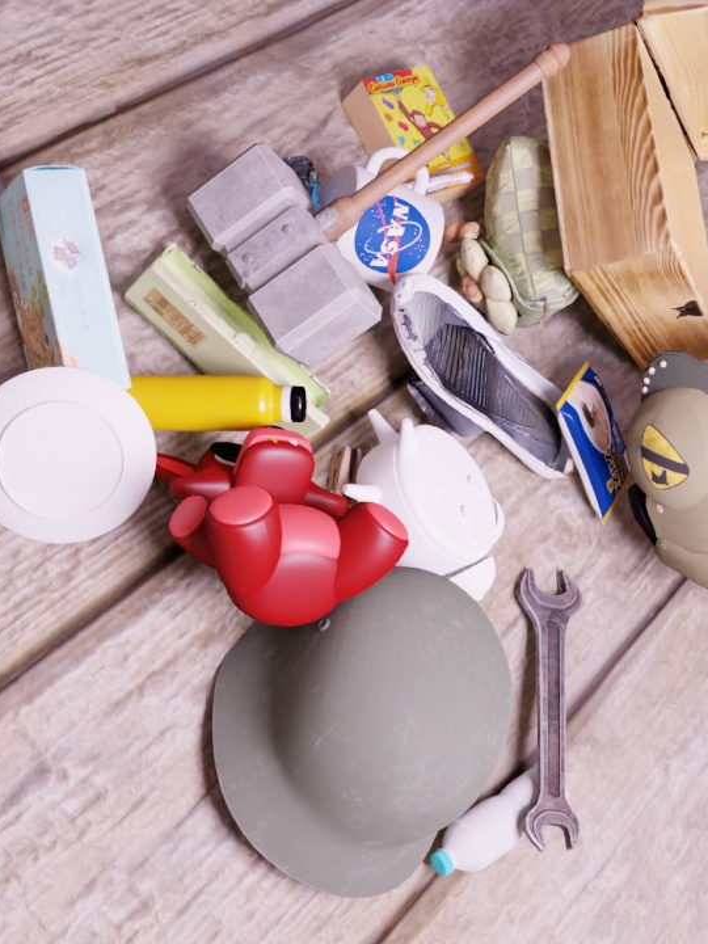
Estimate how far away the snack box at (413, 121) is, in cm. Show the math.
Edge pixels: (377, 74), (449, 201)
Actual size ≈ 14.2 cm
Apparent size = √((449 − 377)² + (201 − 74)²) = 146 px
Focal length ≈ 1200 px
Depth = focal length × actual size ÷ apparent size = 1200 × 14.2 ÷ 146 = 116.7 cm
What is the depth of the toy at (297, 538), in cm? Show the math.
Edge pixels: (158, 455), (322, 619)
Actual size ≈ 17.4 cm
Apparent size = √((322 − 158)² + (619 − 455)²) = 232 px
Depth = focal length × actual size ÷ apparent size = 1200 × 17.4 ÷ 232 = 90.0 cm
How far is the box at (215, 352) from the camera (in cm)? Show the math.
Edge pixels: (145, 269), (317, 432)
Actual size ≈ 19.4 cm
Apparent size = √((317 − 145)² + (432 − 269)²) = 237 px
Depth = focal length × actual size ÷ apparent size = 1200 × 19.4 ÷ 237 = 98.2 cm
